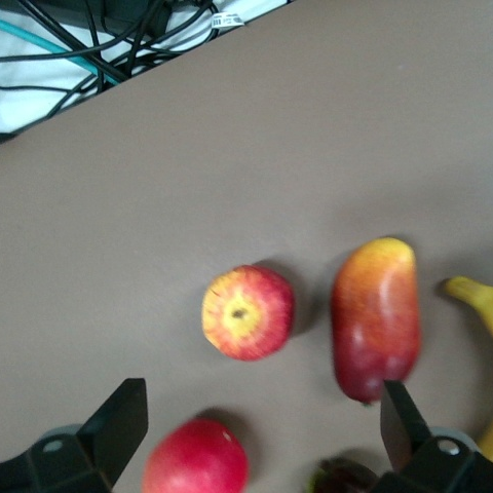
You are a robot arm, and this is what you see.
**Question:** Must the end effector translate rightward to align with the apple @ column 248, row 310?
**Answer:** nope

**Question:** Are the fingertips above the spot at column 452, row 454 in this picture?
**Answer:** Yep.

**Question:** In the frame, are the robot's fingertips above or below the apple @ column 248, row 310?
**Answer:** The robot's fingertips appear below the apple @ column 248, row 310 in the frame.

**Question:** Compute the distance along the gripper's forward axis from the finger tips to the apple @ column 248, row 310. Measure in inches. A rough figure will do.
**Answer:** Depth-wise, along the approach, the apple @ column 248, row 310 lies in front of the fingers by 5 inches.

